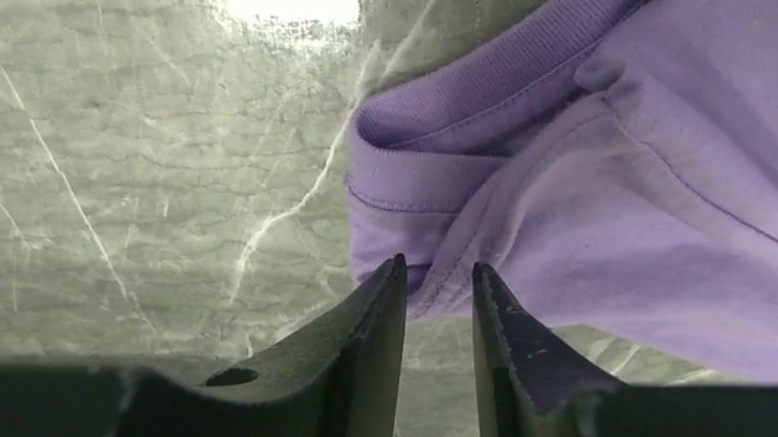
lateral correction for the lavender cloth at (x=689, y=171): right
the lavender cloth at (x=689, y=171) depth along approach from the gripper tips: 18 mm
